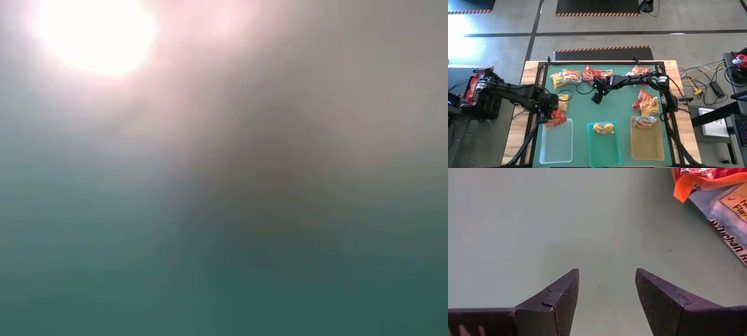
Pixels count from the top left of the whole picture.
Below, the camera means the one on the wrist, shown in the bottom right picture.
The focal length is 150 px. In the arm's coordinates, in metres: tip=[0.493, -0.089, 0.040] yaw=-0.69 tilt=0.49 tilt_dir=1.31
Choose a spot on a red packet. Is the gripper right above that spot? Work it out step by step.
Red packet: at (709, 186)
Spot straight below the gripper: (615, 275)
Offset right in the image: about 0.066 m
Offset up in the image: about 0.061 m
Image right, in the arm's axes = (cos(yaw), sin(yaw)) = (cos(-0.69), sin(-0.69)) = (0.771, -0.637)
Image up, in the arm's axes = (-sin(yaw), cos(yaw)) = (0.637, 0.771)
Move = offset right * image right + offset up * image up = 0.066 * (0.771, -0.637) + 0.061 * (0.637, 0.771) = (0.090, 0.005) m
New position = tip + move = (0.493, -0.089) + (0.090, 0.005) = (0.583, -0.084) m
Length of the move = sqrt(0.090^2 + 0.005^2) = 0.090 m
Lined up (within 0.02 m)? 0.090 >= 0.02, so no
